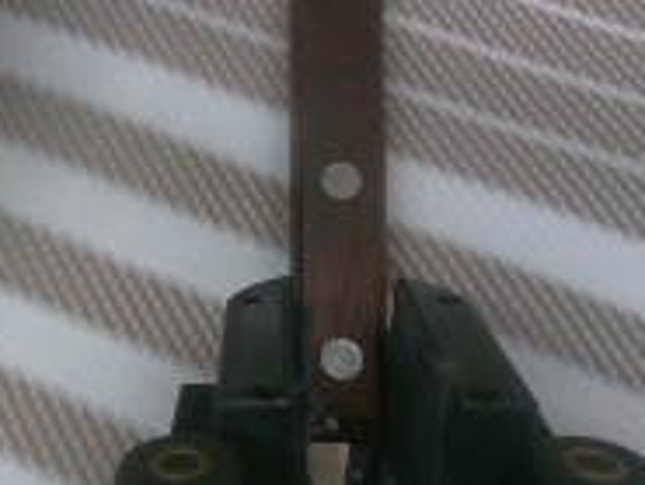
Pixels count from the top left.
Q: How far is it from the point at (214,270) over to the point at (322,239)? (in mm) Answer in JSON.
A: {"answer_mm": 31}
Q: Camera distance of the point at (249,319)? (in mm) Answer in JSON.
A: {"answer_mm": 86}
Q: What is the true 3D distance from the point at (472,333) to the point at (249,319)? (in mm) Answer in JSON.
A: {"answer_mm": 25}
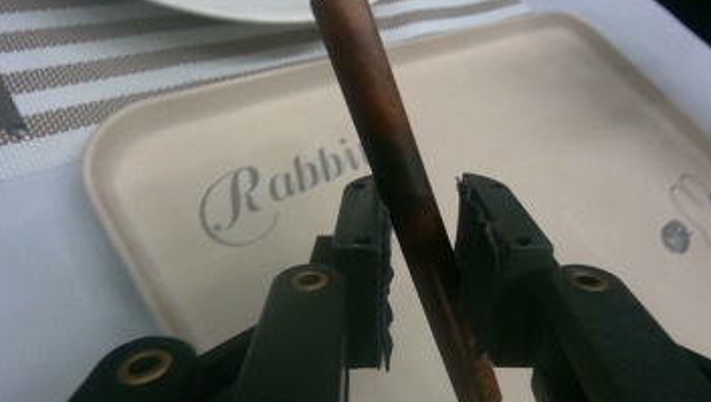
Q: How far is it from the point at (568,344) over to the point at (95,81)? (in mm) Answer in JSON.
A: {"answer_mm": 201}
Q: Camera distance of the point at (574,116)? (in mm) Answer in JSON.
A: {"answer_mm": 291}
Q: What is the true 3D distance from the point at (433,398) to the point at (467,5)? (in mm) Answer in JSON.
A: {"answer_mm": 285}
